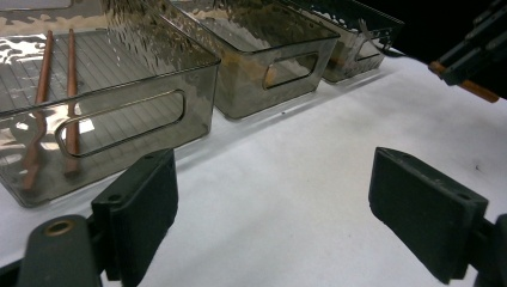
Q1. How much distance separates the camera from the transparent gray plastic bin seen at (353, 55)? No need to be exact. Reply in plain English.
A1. The transparent gray plastic bin seen at (353, 55) sits about 358mm away.

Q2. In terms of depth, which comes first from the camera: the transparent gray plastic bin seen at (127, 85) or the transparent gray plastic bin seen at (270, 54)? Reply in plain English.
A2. Closer: the transparent gray plastic bin seen at (127, 85)

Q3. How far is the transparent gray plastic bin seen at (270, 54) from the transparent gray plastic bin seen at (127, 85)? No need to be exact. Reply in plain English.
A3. 132mm or so.

